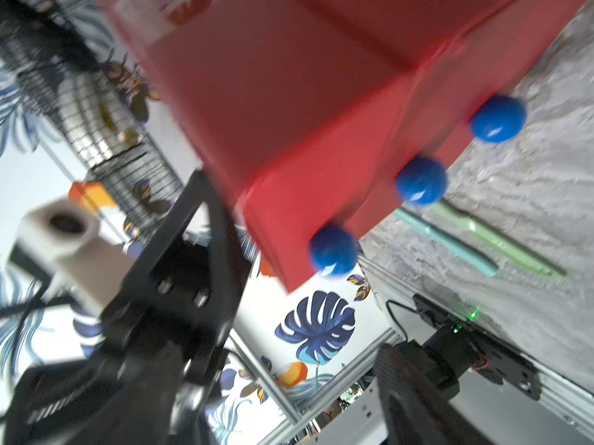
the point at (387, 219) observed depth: 46.3 centimeters
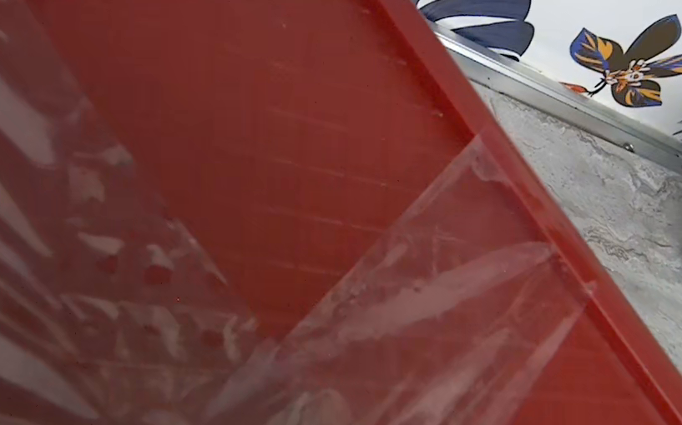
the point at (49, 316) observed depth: 9.4 centimeters
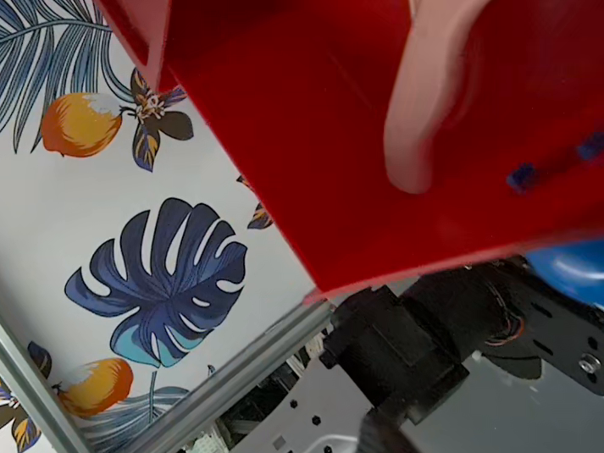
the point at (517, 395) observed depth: 59.1 centimeters
